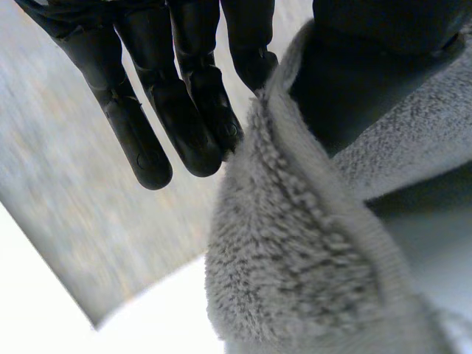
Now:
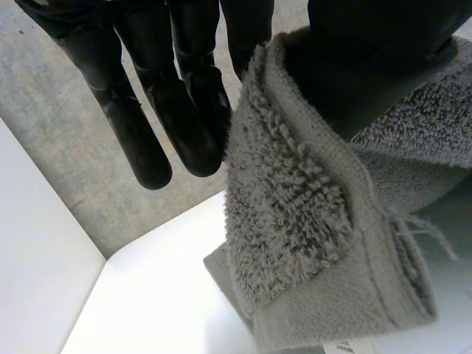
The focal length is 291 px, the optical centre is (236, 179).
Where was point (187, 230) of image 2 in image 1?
[184, 295]
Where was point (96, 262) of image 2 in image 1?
[84, 333]
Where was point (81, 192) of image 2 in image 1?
[69, 252]
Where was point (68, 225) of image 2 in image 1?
[52, 292]
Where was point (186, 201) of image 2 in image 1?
[184, 257]
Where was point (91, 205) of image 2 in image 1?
[79, 266]
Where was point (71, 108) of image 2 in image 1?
[60, 164]
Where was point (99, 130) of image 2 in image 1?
[89, 186]
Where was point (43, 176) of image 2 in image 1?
[27, 238]
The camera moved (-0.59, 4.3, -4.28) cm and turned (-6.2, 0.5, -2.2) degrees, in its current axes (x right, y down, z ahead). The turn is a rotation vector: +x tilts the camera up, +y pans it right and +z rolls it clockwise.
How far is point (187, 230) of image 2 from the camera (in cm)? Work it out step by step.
Same point in image 1: (184, 295)
Lens distortion: small
With the camera's turn undone = (184, 295) rotated by (6.2, -0.5, 2.2) degrees = (180, 258)
Shift in y = 258 - 230 = 28 px
Pixels from centre = 258 - 179 = 79 px
Depth = (focal length × move down - pixels from centre × move ahead) / shift = (291 × 4.3 - 79 × (-4.28)) / 28 = (1251.3 - (-338.12)) / 28 = 1589.42 / 28 = 56.8 cm
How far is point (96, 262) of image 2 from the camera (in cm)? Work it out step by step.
Same point in image 1: (84, 333)
Lens distortion: small
With the camera's turn undone = (84, 333) rotated by (6.2, -0.5, 2.2) degrees = (83, 290)
Shift in y = 290 - 262 = 28 px
Pixels from centre = 290 - 179 = 111 px
Depth = (focal length × move down - pixels from centre × move ahead) / shift = (291 × 4.3 - 111 × (-4.28)) / 28 = (1251.3 - (-475.08)) / 28 = 1726.38 / 28 = 61.7 cm
